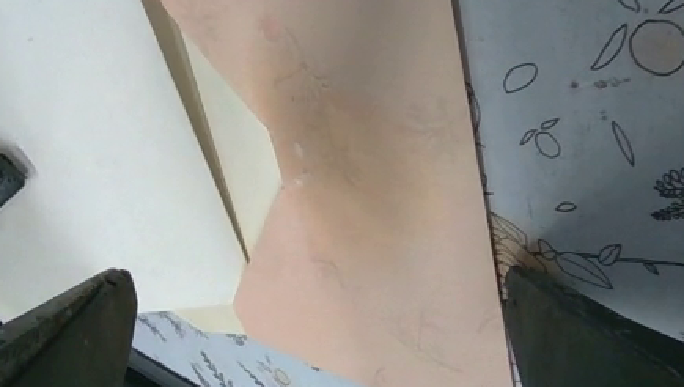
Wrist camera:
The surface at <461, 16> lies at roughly 129 mm from the camera.
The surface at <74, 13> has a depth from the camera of 183 mm.
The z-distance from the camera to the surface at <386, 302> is 187 mm.
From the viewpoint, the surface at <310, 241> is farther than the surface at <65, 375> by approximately 88 mm.
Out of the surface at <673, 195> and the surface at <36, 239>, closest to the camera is the surface at <673, 195>.
